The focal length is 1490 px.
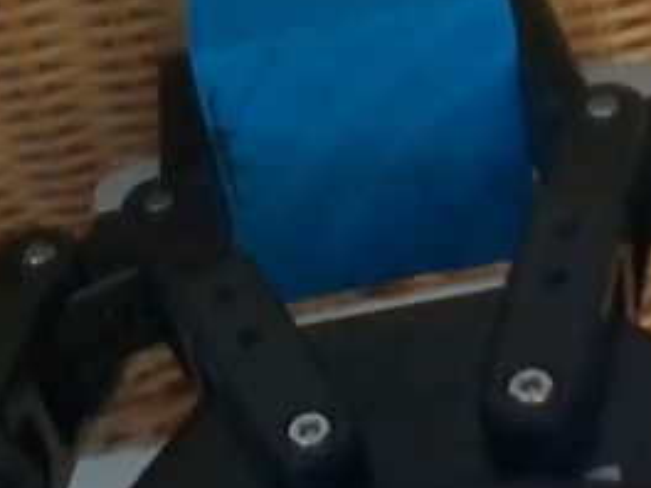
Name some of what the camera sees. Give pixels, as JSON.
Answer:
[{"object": "blue cube", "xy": [356, 80]}]

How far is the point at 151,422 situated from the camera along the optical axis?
32.7 cm

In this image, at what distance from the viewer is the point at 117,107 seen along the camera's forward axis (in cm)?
33.8

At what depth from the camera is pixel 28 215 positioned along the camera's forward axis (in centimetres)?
35.1

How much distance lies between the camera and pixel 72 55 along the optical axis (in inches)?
13.02
